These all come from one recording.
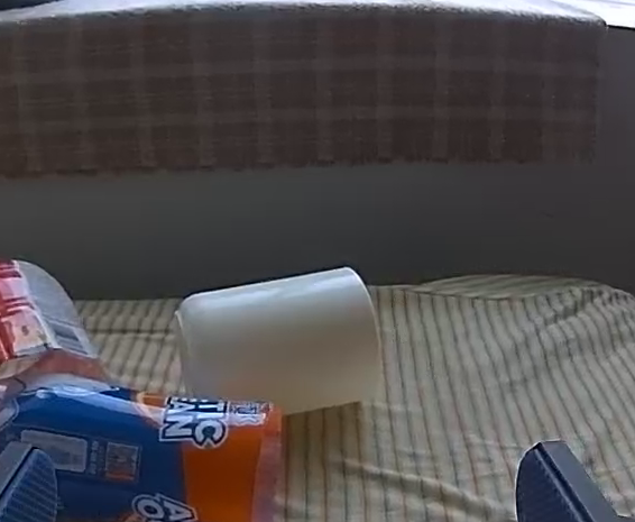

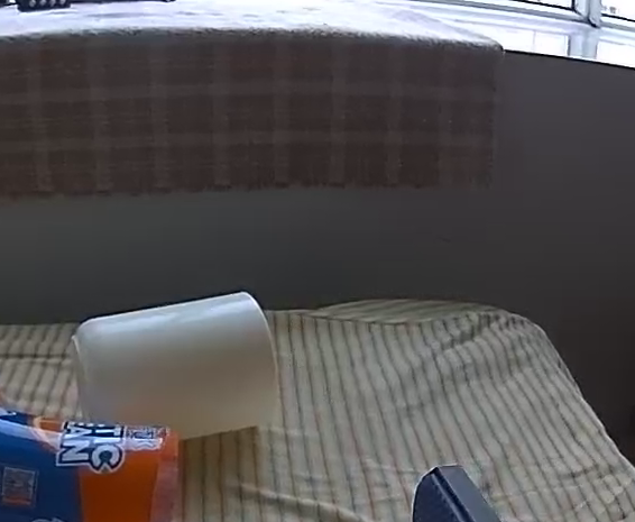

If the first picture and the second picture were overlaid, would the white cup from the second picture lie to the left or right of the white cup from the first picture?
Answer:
Left
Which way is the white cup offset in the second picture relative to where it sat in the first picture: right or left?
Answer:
Left
